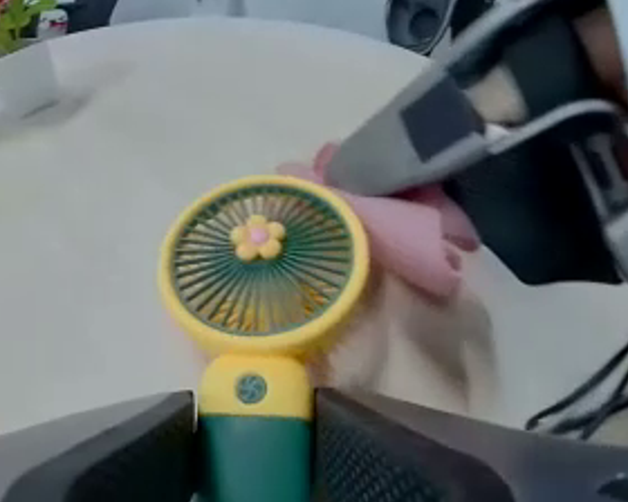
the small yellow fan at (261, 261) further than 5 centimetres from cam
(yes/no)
yes

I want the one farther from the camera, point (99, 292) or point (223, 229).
point (99, 292)

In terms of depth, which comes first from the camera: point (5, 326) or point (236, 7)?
point (5, 326)

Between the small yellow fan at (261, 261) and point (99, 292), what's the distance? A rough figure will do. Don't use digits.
nine centimetres

